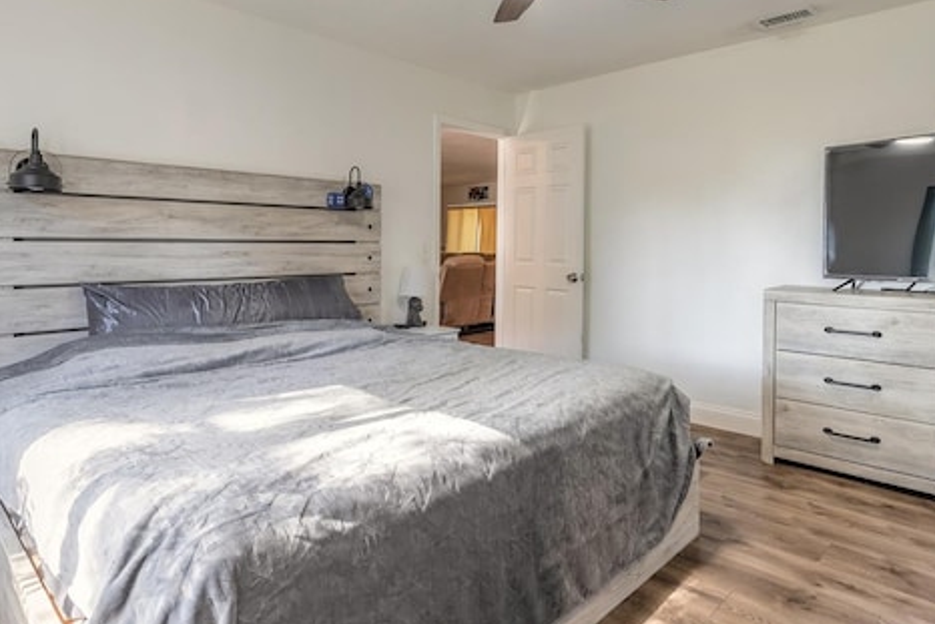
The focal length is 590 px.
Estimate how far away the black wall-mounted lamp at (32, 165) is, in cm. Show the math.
Edges: (34, 127), (34, 193)
Real span ≈ 26.9 cm
Span in pixels = 193 - 127 = 66 px
Depth = focal length · real span / span in pixels = 590 · 26.9 / 66 = 240.5 cm
